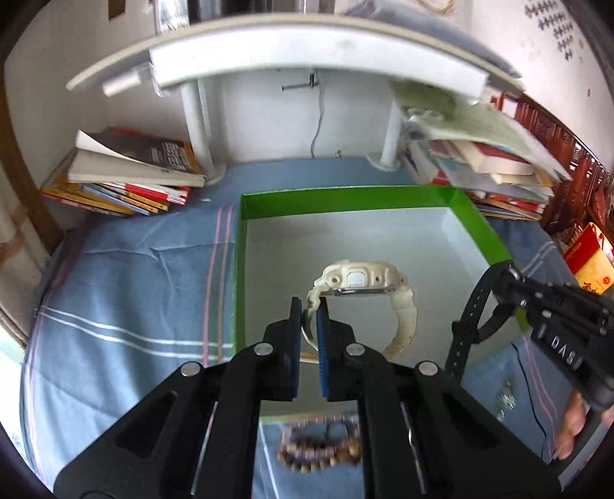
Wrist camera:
The distance from the camera to the blue striped cloth at column 134, row 288 minus the distance to the white shelf at column 307, row 50 comes out to 12.6cm.
The image puts the green box at column 345, row 200 at a depth of 25.6cm.
The direct distance between the white shelf at column 307, row 50 and the cream white watch at column 360, row 284 works out to 13.7cm.
As the crow flies, the blue striped cloth at column 134, row 288 to the black watch at column 474, row 307 is 34.3cm.
The distance separating the point at column 430, row 126 and the point at column 135, row 275 is roughly 38.8cm.
In this image, the depth of the cream white watch at column 360, row 284 is roughly 11.1cm.
